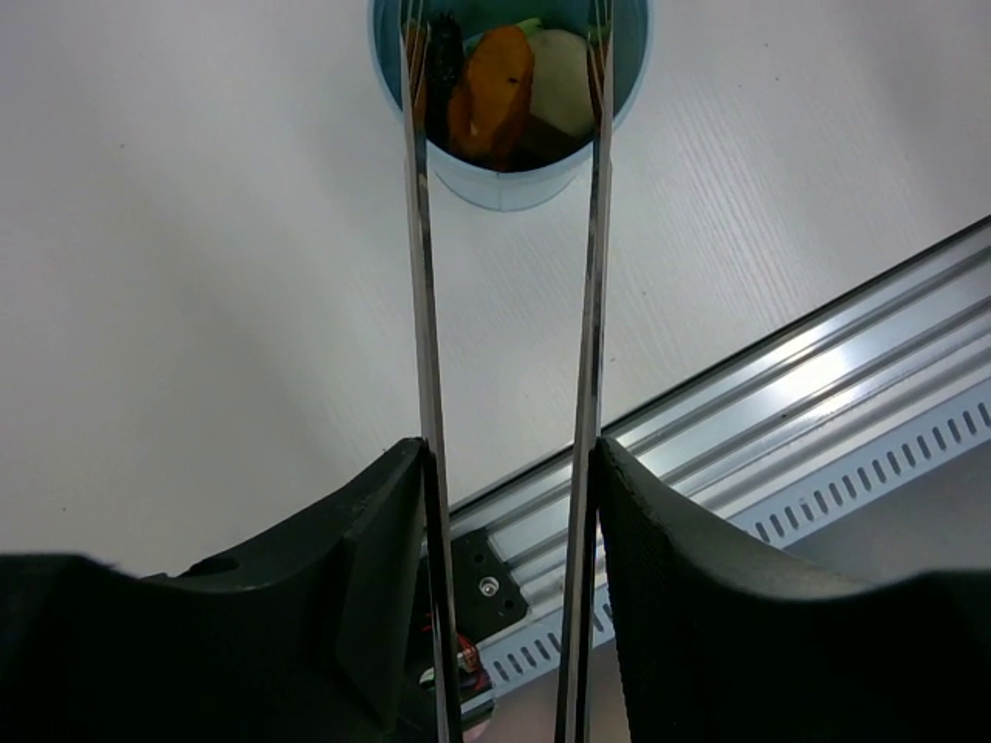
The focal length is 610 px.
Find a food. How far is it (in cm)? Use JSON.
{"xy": [490, 101], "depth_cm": 27.4}
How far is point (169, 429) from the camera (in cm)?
40.1
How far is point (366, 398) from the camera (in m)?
0.398
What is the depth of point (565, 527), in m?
0.415
